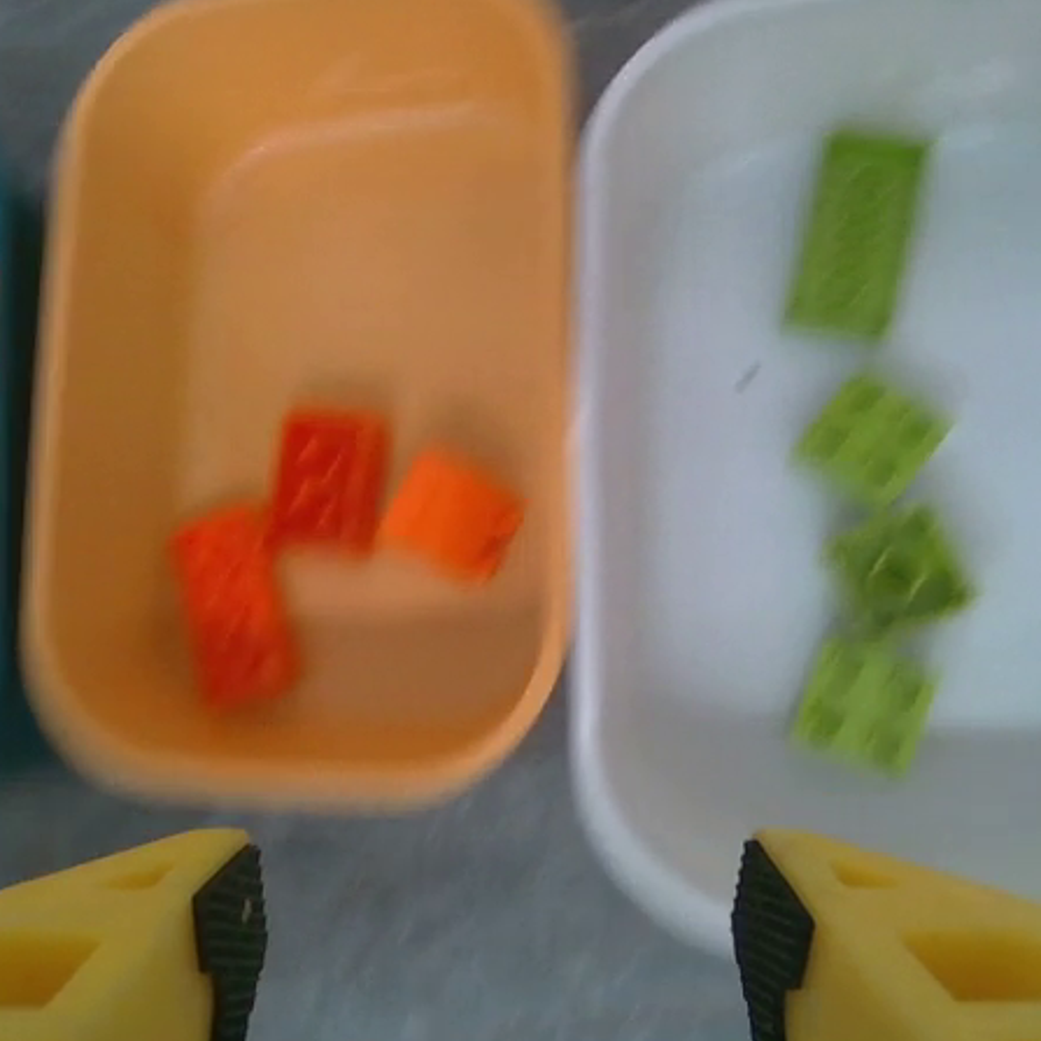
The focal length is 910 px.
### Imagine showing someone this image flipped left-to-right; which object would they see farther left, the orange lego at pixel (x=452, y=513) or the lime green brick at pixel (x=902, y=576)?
The lime green brick.

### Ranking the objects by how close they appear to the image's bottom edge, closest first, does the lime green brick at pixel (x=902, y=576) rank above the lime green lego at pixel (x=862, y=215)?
Yes.

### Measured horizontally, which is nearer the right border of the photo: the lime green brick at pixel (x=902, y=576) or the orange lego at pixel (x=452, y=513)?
The lime green brick.

